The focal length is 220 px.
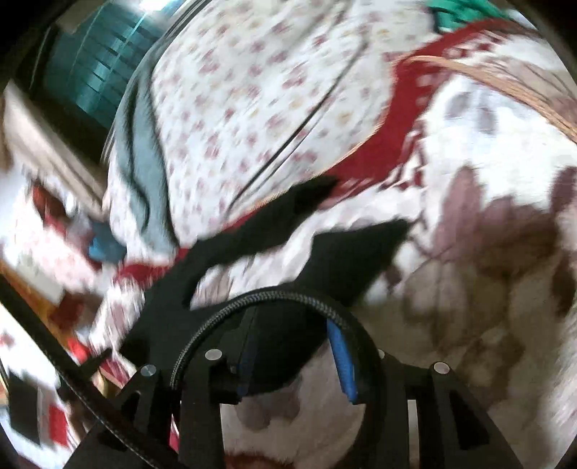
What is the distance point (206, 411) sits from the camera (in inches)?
2.01

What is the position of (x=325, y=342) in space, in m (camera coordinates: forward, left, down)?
(0.168, -0.028, 0.069)

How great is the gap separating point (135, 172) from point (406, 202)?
2.620ft

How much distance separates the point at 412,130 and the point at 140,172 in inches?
30.16

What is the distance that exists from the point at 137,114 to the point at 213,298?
619 millimetres

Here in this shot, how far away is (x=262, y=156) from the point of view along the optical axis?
1.359 feet

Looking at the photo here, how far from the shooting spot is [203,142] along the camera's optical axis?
478mm

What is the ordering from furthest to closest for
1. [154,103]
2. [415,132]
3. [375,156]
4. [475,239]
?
[154,103], [375,156], [415,132], [475,239]

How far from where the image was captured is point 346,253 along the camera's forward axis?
0.184 metres

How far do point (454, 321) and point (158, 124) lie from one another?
74.2 cm

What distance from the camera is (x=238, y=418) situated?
0.170 metres

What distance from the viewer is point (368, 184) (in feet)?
0.923

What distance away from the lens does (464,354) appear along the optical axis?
9.6 centimetres

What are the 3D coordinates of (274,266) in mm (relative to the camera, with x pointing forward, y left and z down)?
(275, 20, 13)

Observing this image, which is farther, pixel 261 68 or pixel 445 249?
pixel 261 68

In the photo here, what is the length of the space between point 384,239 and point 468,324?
0.354ft

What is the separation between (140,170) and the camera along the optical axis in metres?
0.583

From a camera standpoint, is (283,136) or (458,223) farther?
(283,136)

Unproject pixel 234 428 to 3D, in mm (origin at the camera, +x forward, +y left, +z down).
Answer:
(166, 56, 171)

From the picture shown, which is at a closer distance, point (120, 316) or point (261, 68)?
point (261, 68)

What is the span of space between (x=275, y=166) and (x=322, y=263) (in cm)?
30.3

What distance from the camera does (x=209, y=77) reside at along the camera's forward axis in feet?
1.214

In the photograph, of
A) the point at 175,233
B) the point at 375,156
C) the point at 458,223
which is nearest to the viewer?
the point at 458,223
